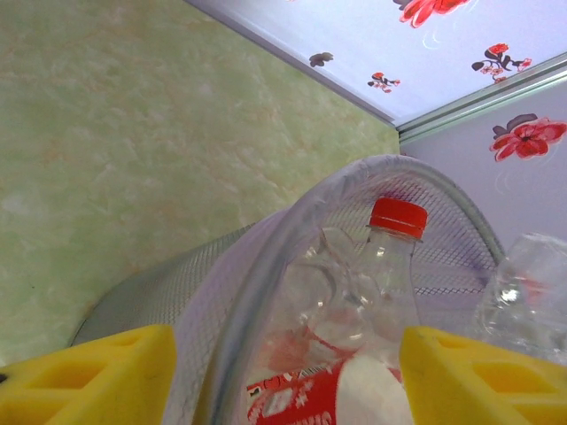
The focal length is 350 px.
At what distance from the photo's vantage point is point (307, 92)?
1.908 ft

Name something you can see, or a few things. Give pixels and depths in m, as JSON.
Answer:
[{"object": "red-capped bottle", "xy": [390, 266], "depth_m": 0.197}]

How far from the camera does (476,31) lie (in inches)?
21.05

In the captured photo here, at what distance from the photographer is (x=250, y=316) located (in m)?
0.093

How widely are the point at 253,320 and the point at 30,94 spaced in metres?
0.341

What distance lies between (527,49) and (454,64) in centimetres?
11.1

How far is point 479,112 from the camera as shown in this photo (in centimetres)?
69.3

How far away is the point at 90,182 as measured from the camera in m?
0.331

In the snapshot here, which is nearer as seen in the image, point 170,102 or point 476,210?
point 476,210

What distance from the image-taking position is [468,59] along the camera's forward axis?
23.35 inches

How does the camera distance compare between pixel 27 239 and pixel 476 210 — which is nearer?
pixel 476 210

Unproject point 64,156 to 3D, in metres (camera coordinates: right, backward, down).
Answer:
(-0.204, -0.321, -0.052)

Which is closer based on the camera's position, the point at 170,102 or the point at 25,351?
the point at 25,351

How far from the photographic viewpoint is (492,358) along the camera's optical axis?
7.2 cm

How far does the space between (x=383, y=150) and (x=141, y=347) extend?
688 mm

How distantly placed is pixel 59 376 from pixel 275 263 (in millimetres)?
56

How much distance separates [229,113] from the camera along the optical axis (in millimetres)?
462

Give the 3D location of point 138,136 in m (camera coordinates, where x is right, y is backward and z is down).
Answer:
(-0.156, -0.372, -0.081)
